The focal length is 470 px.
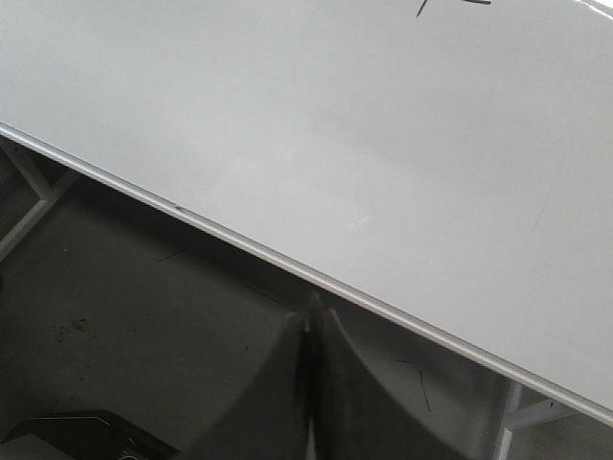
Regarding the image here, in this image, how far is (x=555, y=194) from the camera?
400 millimetres

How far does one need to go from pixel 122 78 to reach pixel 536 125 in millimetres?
409

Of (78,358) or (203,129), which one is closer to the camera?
(203,129)

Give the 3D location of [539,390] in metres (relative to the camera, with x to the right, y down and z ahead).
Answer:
(0.221, 0.164, 0.455)

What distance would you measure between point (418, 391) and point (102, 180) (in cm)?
81.3

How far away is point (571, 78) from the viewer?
14.26 inches

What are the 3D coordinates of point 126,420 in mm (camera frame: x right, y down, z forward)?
(-379, 415, 979)

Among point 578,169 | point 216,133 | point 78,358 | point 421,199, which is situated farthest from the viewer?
point 78,358

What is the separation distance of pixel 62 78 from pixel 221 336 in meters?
0.71

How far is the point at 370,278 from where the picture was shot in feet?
1.62

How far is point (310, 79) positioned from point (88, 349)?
35.34 inches

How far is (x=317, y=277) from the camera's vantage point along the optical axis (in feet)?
1.69

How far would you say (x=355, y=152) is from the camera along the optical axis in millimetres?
446

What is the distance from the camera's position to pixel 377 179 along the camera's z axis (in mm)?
449

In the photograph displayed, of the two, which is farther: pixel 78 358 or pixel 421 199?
pixel 78 358

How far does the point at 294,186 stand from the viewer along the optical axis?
48.2cm

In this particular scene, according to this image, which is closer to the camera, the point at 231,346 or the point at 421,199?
the point at 421,199

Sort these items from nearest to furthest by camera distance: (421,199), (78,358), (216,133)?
1. (421,199)
2. (216,133)
3. (78,358)

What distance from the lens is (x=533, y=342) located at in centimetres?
45.6

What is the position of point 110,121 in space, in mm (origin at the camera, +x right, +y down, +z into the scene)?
(-224, -110, 530)

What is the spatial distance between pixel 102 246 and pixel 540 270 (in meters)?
1.04

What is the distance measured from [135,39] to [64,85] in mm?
119

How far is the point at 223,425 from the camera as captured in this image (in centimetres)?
7.1
